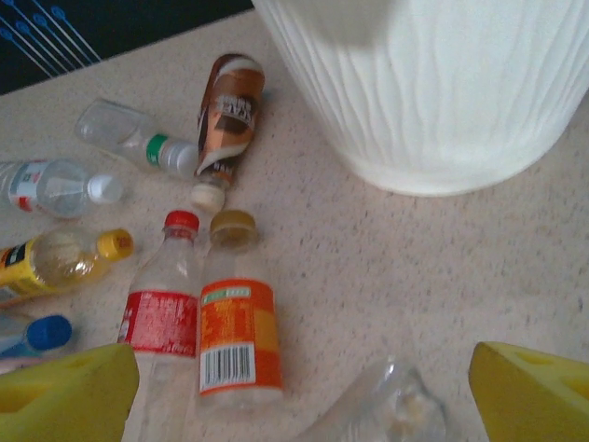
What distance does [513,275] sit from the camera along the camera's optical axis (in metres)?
0.252

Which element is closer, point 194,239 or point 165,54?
point 194,239

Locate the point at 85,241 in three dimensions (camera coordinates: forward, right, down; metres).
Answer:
(0.347, -0.200, 0.020)

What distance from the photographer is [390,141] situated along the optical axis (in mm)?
245

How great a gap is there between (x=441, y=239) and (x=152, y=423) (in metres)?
0.272

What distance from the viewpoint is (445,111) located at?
0.208 meters

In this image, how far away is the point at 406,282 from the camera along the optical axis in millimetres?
275

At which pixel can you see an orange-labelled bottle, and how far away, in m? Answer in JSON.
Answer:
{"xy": [237, 324], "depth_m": 0.242}

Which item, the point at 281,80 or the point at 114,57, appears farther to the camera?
the point at 114,57

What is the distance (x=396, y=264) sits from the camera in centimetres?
28.4

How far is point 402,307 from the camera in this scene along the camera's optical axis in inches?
10.53

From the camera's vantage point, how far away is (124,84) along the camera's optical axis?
1.808 feet

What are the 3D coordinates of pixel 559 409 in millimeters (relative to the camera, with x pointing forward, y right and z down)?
(62, 46, 33)

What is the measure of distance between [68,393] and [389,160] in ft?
0.797

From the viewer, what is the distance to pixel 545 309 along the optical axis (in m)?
0.236

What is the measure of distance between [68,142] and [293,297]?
1.437ft

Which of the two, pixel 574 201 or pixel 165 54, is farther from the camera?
pixel 165 54

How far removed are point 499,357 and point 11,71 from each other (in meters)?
0.829
